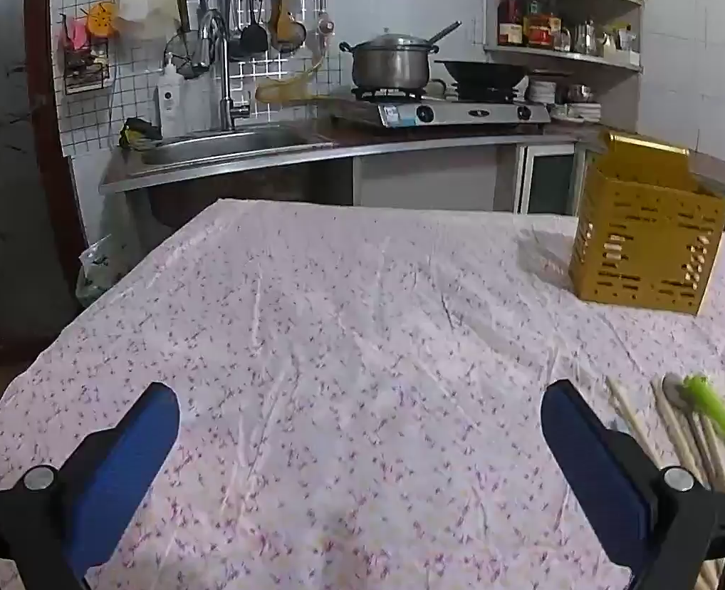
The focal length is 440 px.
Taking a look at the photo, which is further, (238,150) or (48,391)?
(238,150)

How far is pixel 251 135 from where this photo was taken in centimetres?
120.6

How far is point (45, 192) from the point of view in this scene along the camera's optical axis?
3.928ft

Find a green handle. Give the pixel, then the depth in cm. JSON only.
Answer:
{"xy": [713, 408], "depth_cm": 24.9}

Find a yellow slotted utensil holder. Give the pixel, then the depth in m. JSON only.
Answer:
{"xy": [646, 241], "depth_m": 0.366}

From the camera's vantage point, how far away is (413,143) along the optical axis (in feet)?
3.581

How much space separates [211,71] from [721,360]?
1.500 metres

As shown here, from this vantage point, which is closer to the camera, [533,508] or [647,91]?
[533,508]

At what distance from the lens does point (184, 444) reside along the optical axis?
9.84 inches

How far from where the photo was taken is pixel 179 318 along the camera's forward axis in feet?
1.202

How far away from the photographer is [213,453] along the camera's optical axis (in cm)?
24.6

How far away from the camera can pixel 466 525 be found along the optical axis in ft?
0.682

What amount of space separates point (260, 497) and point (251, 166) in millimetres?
839

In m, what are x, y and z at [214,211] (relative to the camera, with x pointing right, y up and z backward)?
(-0.213, 0.118, -0.599)

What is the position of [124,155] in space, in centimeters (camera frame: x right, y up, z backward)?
(-67.7, 38.6, -106.7)

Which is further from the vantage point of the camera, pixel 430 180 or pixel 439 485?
pixel 430 180

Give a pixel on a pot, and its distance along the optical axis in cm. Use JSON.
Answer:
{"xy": [390, 62], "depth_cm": 117.3}

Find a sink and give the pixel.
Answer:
(231, 145)

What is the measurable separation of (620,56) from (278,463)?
2.063 meters

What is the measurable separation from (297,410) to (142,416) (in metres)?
0.200

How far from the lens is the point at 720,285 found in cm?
42.9
